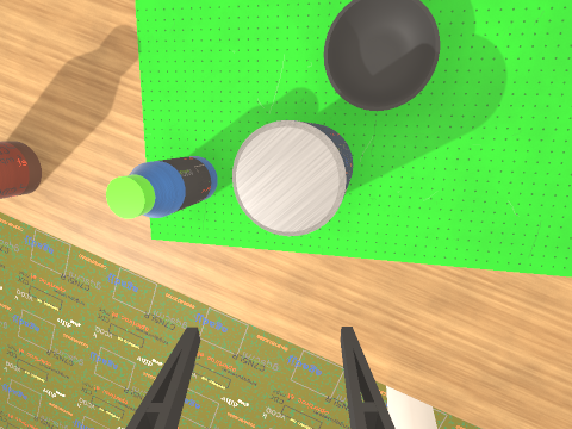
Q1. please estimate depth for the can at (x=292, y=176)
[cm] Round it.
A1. 22 centimetres

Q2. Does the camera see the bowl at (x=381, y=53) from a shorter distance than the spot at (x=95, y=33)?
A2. yes

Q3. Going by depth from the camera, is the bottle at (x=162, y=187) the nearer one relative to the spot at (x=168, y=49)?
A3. yes

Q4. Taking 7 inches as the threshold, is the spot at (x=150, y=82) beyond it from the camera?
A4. yes

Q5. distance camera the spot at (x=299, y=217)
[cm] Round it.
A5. 23 centimetres

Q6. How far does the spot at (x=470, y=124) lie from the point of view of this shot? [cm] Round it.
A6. 29 centimetres

